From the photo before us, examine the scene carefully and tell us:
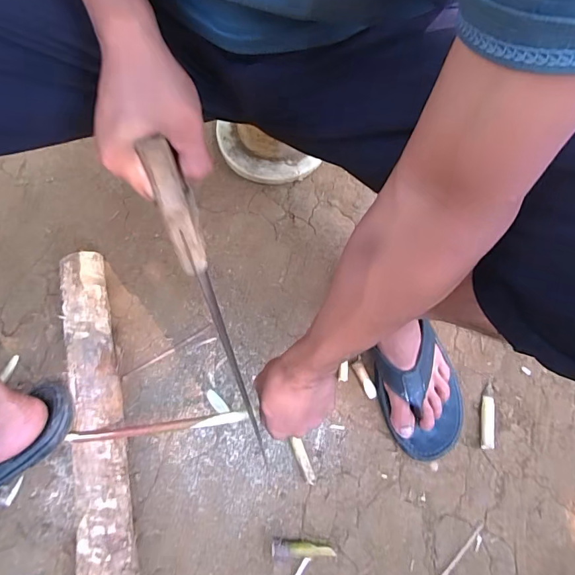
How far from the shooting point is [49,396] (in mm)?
540

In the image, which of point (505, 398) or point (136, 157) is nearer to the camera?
point (136, 157)

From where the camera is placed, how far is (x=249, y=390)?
0.617 m

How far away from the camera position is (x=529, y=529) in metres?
0.596

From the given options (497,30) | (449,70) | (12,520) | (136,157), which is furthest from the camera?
(12,520)

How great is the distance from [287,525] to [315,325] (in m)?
0.333

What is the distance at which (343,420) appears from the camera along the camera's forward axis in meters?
0.612

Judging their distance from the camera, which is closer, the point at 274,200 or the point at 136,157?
the point at 136,157

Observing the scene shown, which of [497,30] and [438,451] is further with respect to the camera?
[438,451]

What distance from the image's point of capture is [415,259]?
0.275m

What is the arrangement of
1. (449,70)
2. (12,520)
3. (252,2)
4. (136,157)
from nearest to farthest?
1. (449,70)
2. (252,2)
3. (136,157)
4. (12,520)

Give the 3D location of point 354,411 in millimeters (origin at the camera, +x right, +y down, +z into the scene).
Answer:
(94, 168, 615)

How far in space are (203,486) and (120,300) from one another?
28.5 centimetres

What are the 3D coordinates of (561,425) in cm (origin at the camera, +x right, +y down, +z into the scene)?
(38.5, 18.7, 62.5)

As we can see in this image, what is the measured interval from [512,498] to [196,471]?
42.2 cm

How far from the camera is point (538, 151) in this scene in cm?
20.2

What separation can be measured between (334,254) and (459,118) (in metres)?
0.464

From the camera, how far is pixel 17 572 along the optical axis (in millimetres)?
563

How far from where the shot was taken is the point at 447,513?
1.953 ft

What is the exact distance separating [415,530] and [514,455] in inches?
6.65

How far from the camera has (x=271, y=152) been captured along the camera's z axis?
0.656 meters

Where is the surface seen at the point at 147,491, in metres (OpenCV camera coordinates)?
(-0.184, 0.261, 0.586)

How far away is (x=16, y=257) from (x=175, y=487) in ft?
1.392
